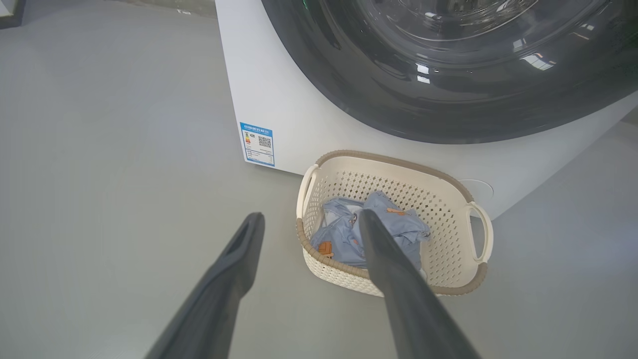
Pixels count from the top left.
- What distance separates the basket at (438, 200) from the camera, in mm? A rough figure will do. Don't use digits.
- four hundred fifty-six millimetres
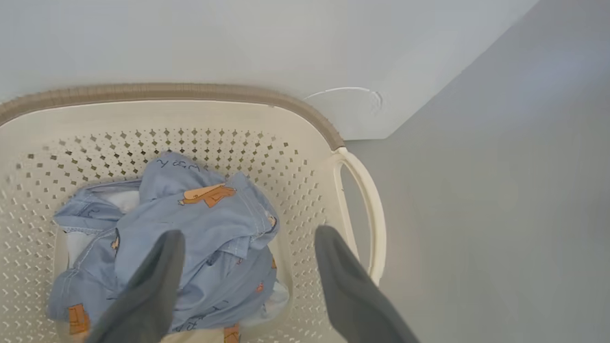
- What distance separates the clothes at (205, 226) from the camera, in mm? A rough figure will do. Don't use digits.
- two hundred sixty-three millimetres
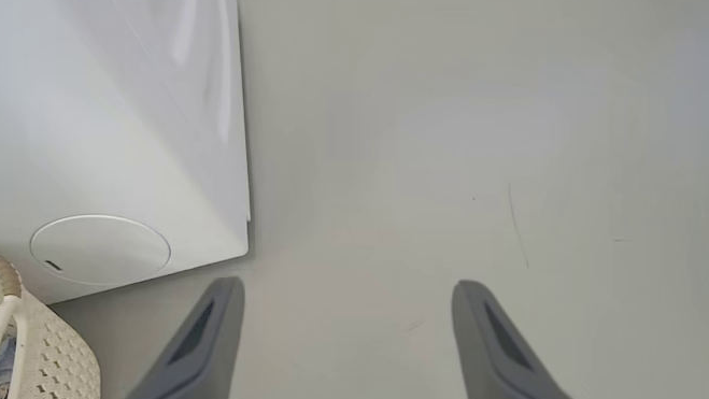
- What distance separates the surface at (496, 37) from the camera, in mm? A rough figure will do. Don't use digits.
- five hundred sixty-nine millimetres
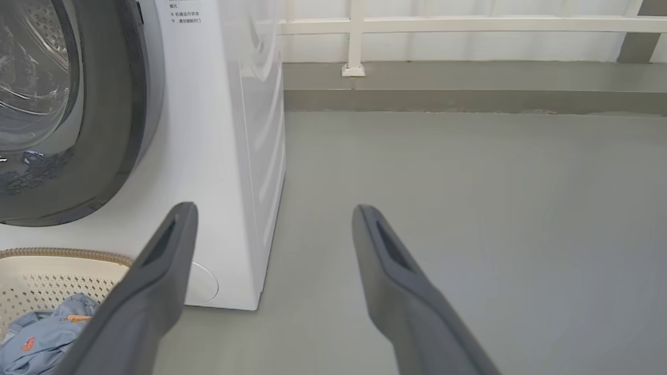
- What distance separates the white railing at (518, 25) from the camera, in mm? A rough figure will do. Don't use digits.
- one thousand one hundred twenty-three millimetres
